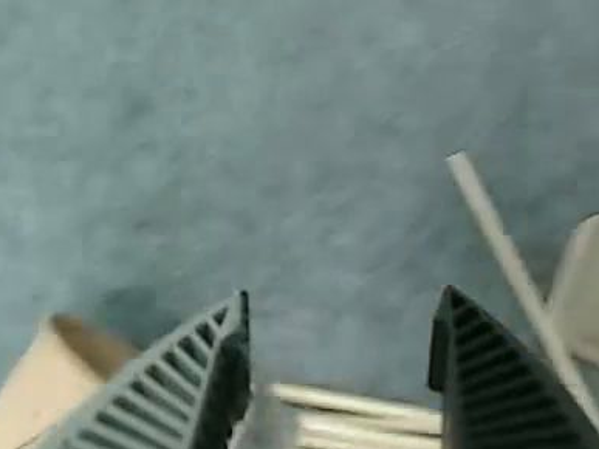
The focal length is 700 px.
Given 20 cm, is pixel [381, 316] nearer the camera than that?
No.

So how far away from us is pixel [293, 47] in this picture? No need to be exact.
32 cm.

Checking: how far is pixel [381, 316] from pixel [271, 330]? No need to be exact.
5 cm.

Camera distance of pixel [195, 127]? No need to be exact.
31 cm.

Find the distance between pixel [19, 285] and the camera. No need to be exact.
30 cm.

Checking: how far is pixel [293, 47] from pixel [195, 127]? No need to be exact.
6 cm.

What's the distance to pixel [584, 143] from the camera position? No need to be exact.
33 cm.

I need to know if pixel [271, 330] is closer than 70 cm to the camera.
Yes.

